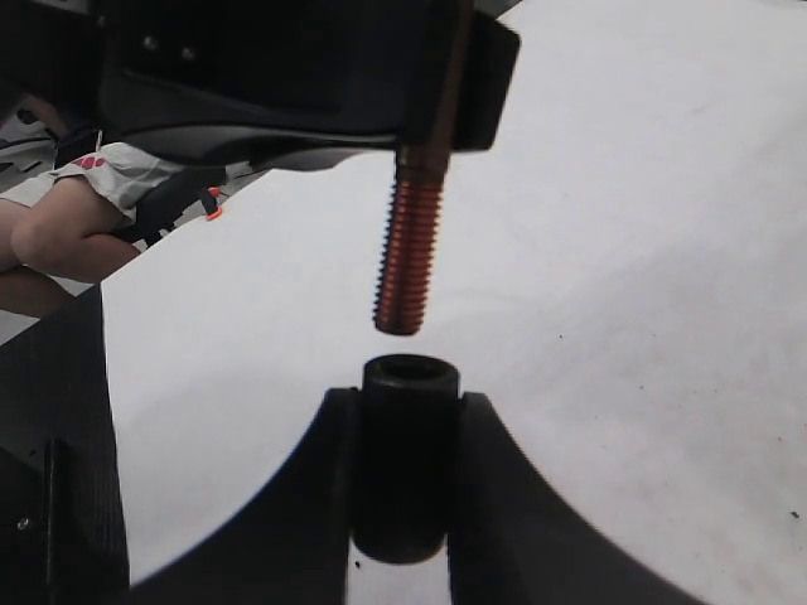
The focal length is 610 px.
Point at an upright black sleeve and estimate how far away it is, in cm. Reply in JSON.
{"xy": [406, 455], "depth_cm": 10.6}
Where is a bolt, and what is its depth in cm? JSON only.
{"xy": [410, 259], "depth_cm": 10.8}
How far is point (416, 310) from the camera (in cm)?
11.1
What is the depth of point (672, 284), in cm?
32.6
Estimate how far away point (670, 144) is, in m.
0.406
